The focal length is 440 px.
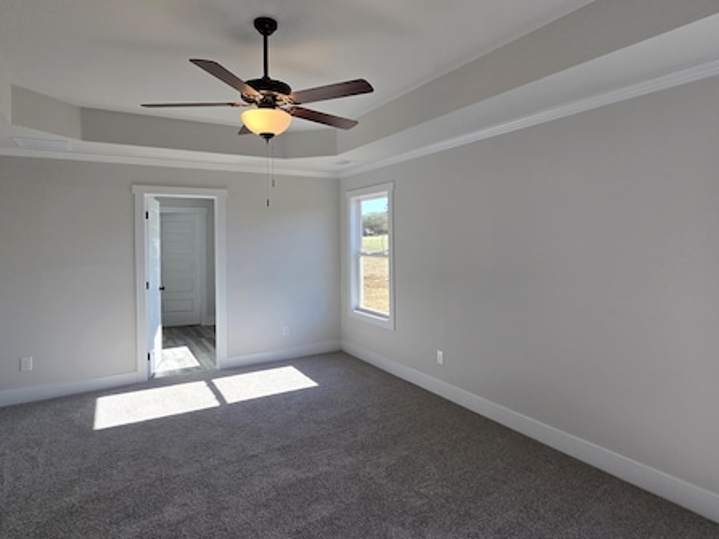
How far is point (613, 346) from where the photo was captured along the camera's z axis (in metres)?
2.90

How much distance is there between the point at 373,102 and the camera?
12.5 feet

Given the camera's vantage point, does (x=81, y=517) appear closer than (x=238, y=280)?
Yes

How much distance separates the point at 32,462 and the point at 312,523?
2.14 m

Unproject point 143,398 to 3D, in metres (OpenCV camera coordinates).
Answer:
(-2.09, 1.22, 4.49)

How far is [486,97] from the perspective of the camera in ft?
9.33

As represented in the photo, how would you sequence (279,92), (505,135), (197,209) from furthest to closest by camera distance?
1. (197,209)
2. (505,135)
3. (279,92)

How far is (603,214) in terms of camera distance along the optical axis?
287 cm

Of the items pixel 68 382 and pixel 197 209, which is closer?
pixel 68 382

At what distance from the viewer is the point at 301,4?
85.6 inches

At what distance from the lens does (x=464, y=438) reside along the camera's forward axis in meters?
3.51

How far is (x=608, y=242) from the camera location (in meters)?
2.87

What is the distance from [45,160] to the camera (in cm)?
430

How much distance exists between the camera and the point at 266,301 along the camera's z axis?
5.59 meters

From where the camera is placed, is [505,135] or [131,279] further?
[131,279]

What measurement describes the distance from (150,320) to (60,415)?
1.20 m

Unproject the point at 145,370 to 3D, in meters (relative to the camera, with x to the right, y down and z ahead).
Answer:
(-2.29, 1.06, 4.94)

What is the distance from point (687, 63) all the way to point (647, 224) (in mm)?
912

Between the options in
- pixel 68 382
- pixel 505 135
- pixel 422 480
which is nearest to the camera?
pixel 422 480

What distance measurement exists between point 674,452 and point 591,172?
1.74 metres

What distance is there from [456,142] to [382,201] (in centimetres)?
147

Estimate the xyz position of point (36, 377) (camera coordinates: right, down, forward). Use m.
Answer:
(-3.10, 1.01, 4.44)

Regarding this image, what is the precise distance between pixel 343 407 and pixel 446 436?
1010mm
